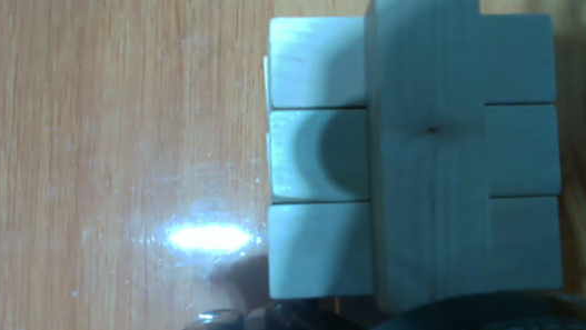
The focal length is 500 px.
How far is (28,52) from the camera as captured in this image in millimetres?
241

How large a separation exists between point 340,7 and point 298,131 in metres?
0.143

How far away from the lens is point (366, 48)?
129mm

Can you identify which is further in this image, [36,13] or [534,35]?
[36,13]

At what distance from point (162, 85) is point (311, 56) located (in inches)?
5.16

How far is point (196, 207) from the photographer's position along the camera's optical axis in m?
0.241

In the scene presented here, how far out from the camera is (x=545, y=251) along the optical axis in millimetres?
130

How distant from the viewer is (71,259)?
23.5cm

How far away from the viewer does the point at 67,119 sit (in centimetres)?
23.9

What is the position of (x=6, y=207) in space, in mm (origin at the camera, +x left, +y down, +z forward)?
(135, 20, 234)

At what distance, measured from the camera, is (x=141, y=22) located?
245 mm

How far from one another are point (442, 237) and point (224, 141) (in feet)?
0.481

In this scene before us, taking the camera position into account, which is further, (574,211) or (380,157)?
(574,211)

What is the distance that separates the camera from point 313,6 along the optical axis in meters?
0.252

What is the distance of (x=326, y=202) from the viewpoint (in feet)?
0.424

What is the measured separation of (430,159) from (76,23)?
7.75 inches

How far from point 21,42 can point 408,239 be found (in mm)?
214

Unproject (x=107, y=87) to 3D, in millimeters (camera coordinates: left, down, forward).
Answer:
(89, -37, 242)

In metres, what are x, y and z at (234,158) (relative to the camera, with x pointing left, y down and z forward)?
(0.029, -0.003, 0.243)

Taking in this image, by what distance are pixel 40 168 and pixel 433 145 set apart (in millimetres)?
193

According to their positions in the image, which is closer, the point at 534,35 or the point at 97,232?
the point at 534,35
